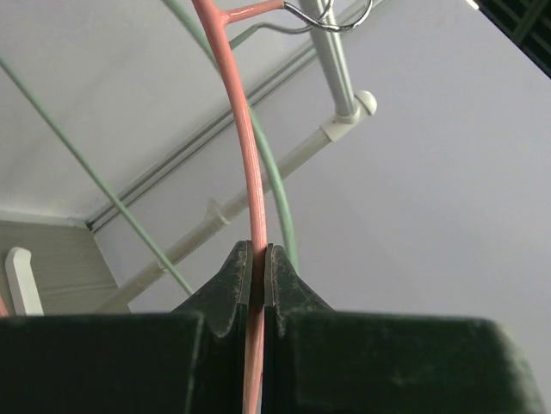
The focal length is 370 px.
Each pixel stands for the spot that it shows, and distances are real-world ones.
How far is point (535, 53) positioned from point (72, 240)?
277.1 centimetres

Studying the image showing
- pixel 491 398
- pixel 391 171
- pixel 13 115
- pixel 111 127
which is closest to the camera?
pixel 491 398

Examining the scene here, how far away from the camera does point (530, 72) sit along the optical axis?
0.699 m

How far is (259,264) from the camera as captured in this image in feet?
0.395

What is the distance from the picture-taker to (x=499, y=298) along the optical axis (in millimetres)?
659

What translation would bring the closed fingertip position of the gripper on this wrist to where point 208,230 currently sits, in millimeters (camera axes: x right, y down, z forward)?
(-72, 10, 298)

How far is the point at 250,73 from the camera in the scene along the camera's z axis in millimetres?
765

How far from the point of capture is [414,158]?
727 mm

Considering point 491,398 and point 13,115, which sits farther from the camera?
point 13,115

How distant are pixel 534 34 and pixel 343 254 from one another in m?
2.408

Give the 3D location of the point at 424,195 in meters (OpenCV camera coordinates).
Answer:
(0.281, -0.022, 0.713)

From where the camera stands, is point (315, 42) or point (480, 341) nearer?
point (480, 341)

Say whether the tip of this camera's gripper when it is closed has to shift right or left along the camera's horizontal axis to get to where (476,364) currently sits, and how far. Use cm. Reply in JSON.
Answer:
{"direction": "right", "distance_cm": 2.6}

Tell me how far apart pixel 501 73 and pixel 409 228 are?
33.7 centimetres

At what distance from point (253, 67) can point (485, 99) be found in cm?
45.0

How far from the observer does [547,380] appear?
2.052 ft

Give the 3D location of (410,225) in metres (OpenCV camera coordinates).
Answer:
(0.253, 0.035, 0.710)

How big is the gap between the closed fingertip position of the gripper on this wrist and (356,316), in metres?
0.116

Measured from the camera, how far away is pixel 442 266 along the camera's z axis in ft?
2.254

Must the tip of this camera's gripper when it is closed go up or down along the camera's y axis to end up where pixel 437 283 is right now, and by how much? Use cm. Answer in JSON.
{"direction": "down", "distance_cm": 12.0}

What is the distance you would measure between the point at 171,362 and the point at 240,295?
60mm

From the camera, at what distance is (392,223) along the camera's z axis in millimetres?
718

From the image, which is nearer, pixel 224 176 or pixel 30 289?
pixel 30 289

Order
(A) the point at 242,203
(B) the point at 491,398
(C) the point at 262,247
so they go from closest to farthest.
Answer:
(B) the point at 491,398 → (C) the point at 262,247 → (A) the point at 242,203

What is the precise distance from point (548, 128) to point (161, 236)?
78.6cm

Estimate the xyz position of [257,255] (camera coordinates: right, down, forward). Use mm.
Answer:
(-6, 17, 127)

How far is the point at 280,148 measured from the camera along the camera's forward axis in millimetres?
790
